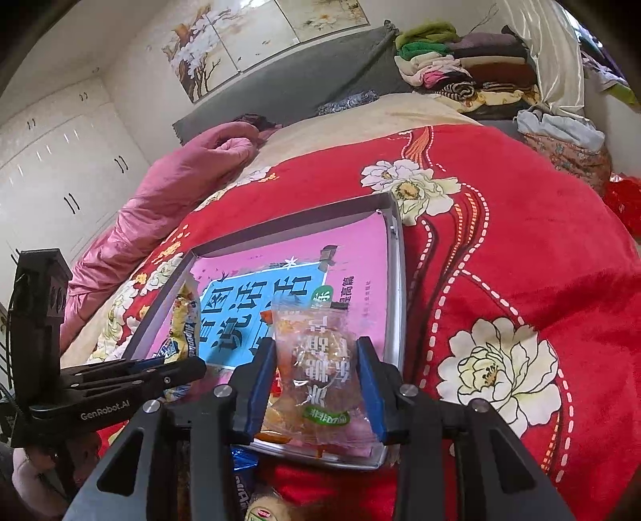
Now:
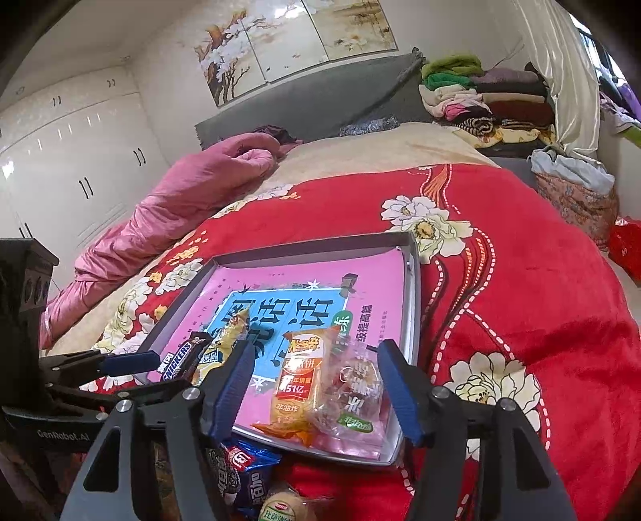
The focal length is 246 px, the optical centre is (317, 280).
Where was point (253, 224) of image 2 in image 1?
[233, 211]
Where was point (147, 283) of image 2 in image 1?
[133, 286]
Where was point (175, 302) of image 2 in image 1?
[156, 300]
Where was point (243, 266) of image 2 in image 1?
[222, 253]
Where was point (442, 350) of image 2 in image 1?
[437, 319]
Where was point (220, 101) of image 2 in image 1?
[195, 96]
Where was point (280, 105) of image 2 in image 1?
[255, 93]
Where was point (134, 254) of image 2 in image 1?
[122, 259]
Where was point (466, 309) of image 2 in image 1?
[461, 270]
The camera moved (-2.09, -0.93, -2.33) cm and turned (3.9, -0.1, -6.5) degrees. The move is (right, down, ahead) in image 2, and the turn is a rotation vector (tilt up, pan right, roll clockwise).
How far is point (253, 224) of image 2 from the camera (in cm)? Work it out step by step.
Match in image 1: (233, 211)
Lens distortion: too large to triangulate
Depth by eye ≈ 50.7 cm
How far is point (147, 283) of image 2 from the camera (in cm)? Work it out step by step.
Match in image 1: (133, 286)
Lens distortion: too large to triangulate
Depth by eye ≈ 42.1 cm
